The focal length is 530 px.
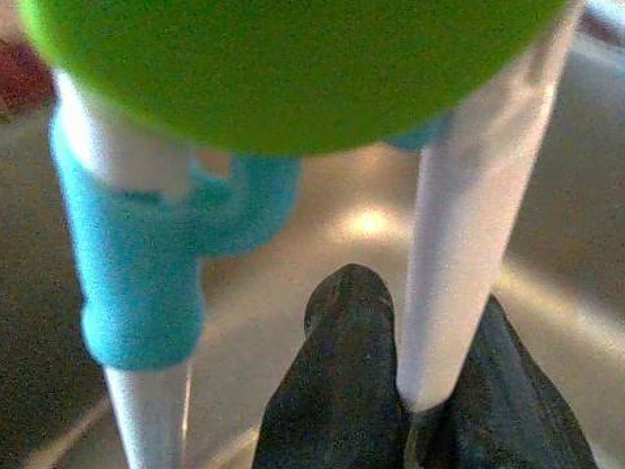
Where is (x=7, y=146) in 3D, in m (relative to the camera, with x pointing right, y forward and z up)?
(-0.079, 0.141, 0.023)

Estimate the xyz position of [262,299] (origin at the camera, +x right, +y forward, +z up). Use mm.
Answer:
(-25, 261, -32)

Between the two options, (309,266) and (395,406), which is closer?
(395,406)

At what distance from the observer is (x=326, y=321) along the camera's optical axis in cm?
7.5

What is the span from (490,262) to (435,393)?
0.061 feet

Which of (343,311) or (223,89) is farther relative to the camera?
(343,311)

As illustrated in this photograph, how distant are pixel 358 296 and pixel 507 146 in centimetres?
3.4

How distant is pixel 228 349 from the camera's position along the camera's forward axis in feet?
0.794

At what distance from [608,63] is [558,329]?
13.4cm

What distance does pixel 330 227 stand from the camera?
0.925 feet

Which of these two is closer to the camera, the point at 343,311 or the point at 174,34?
the point at 174,34

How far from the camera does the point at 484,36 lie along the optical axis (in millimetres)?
47

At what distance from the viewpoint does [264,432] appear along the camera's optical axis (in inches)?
2.51

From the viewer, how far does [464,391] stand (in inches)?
2.43

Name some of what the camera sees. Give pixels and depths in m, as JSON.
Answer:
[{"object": "white shaft", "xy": [467, 252], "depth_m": 0.054}]

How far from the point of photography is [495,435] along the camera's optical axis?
0.056 meters

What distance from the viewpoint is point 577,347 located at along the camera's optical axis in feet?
0.856
